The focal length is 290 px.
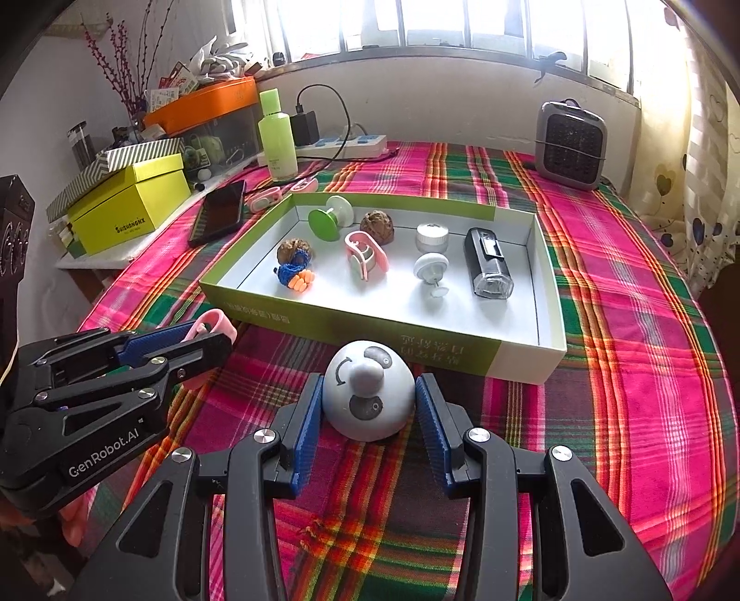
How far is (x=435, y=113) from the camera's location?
0.507 metres

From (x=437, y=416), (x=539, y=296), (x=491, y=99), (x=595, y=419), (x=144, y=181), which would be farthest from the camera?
(x=491, y=99)

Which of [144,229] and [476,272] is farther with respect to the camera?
[144,229]

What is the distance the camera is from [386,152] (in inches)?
17.90

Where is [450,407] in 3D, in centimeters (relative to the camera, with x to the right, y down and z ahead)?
(2.9, 3.4, 9.3)

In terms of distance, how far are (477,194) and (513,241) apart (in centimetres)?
10.8

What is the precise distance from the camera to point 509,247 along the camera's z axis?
22.9 centimetres

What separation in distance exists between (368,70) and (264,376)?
25.61 inches

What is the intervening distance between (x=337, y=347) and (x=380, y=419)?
81 millimetres

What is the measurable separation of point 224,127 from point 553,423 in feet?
2.407

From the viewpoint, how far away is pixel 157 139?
16.93 inches

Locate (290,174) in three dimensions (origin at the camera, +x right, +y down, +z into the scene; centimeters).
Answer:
(-12.3, -21.7, 40.8)

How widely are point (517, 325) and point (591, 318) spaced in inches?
2.80

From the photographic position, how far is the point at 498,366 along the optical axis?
0.140 m

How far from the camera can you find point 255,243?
239mm

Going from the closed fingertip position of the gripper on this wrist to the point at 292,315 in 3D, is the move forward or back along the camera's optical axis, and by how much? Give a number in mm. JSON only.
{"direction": "forward", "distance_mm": 39}

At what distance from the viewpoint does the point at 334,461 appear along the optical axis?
0.430 feet

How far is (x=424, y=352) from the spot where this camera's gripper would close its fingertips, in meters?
0.040

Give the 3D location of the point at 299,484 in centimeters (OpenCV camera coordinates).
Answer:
(-1.9, 4.8, 6.7)

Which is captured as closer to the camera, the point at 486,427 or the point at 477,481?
the point at 477,481

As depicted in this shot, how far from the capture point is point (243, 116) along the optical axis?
20.67 inches

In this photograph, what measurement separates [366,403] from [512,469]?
0.060m

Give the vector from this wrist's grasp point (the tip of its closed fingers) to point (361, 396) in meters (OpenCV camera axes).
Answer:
(-0.004, -0.003, -0.024)

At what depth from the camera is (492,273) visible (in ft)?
0.584

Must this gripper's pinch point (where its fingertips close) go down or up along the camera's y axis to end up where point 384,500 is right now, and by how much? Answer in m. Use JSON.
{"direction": "down", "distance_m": 0.055}

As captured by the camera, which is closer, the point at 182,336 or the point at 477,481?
the point at 477,481

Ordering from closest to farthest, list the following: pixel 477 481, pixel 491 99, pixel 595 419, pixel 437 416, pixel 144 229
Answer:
1. pixel 477 481
2. pixel 437 416
3. pixel 595 419
4. pixel 144 229
5. pixel 491 99
